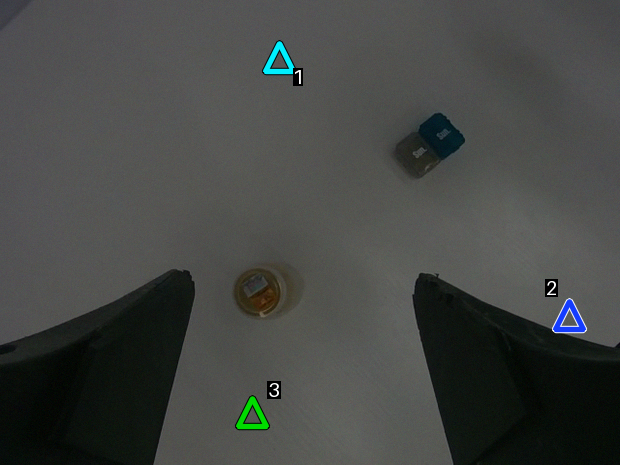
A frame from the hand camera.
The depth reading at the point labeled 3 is 36.6cm.
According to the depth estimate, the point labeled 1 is 40.1cm from the camera.
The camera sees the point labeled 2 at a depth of 35.0cm.
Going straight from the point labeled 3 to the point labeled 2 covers 31.3cm.
